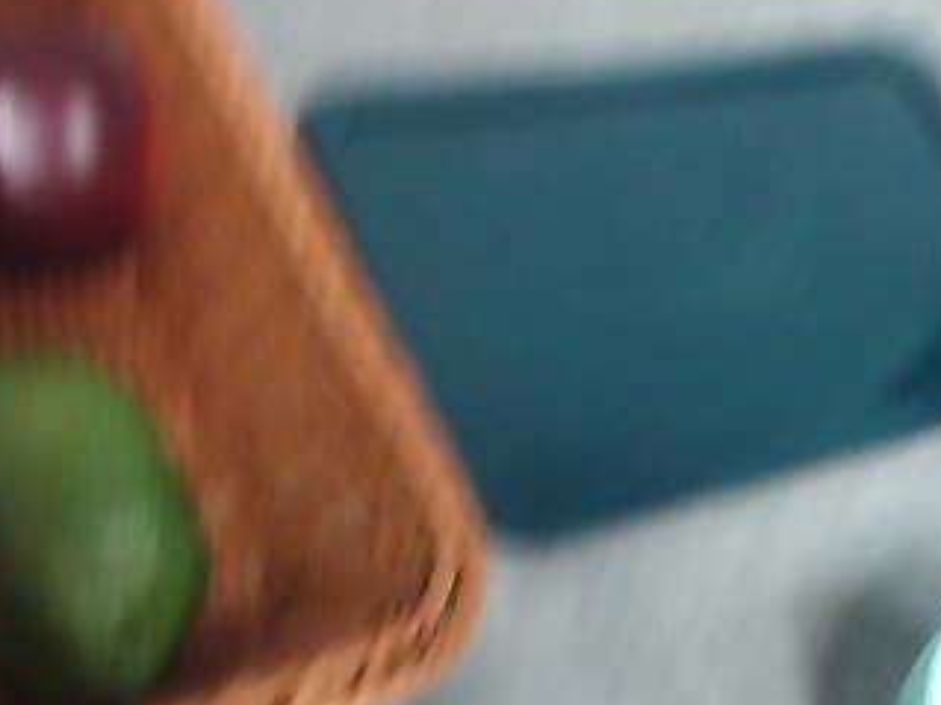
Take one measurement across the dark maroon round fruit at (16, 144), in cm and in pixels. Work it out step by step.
True size ~ 5.2 cm
Endpoints: (16, 33), (16, 264)
Size in pixels = 264 - 33 = 231 px
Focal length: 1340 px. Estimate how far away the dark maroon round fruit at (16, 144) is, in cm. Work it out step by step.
Depth = focal length * true size / size in pixels = 1340 * 5.2 / 231 = 30.2 cm
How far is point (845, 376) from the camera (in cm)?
45.5
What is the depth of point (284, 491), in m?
0.336
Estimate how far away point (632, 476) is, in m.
0.404
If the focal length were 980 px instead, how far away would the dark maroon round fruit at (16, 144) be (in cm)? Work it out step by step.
Depth = focal length * true size / size in pixels = 980 * 5.2 / 231 = 22.1 cm
